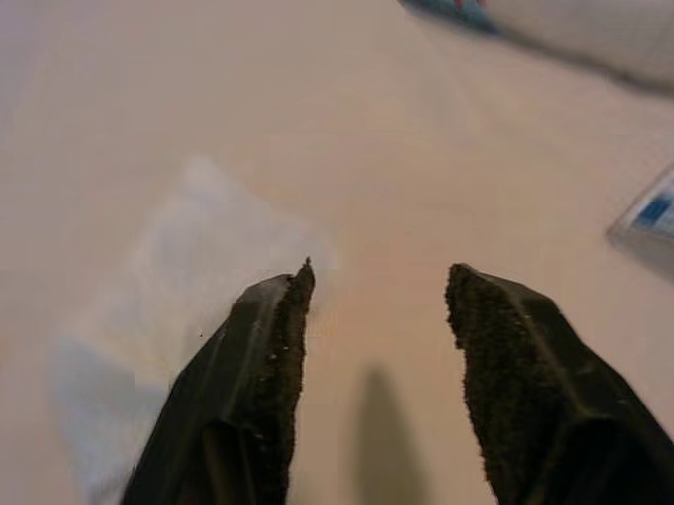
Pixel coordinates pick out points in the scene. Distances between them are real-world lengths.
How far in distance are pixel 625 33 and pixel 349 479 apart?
42.6 cm

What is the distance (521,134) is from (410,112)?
0.07 meters

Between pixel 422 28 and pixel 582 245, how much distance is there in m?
0.28

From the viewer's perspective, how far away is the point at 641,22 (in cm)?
35.5

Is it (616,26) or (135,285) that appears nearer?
(135,285)

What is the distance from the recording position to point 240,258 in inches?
6.95

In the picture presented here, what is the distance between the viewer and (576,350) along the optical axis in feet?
0.21

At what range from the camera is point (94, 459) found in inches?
4.56

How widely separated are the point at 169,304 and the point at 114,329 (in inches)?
0.77

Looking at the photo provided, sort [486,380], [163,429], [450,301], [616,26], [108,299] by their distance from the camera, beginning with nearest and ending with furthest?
[163,429] → [486,380] → [450,301] → [108,299] → [616,26]

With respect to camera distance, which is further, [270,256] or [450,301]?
[270,256]

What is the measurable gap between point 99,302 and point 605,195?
0.26 metres

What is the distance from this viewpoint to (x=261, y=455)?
6.1 centimetres

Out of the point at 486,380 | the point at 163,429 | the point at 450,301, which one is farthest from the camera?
the point at 450,301

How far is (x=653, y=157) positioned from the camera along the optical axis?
0.893ft

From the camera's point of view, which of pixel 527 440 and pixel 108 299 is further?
pixel 108 299

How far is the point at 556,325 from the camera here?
0.07 metres

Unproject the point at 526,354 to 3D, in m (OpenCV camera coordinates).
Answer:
(0.030, 0.017, 0.067)

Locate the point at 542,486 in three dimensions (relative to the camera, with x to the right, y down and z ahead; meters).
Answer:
(0.030, 0.035, 0.062)

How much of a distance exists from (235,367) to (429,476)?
87 millimetres

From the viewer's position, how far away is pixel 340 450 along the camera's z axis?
0.13m

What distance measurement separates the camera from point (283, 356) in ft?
0.24

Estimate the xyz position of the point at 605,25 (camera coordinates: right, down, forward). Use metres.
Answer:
(0.233, -0.195, 0.371)
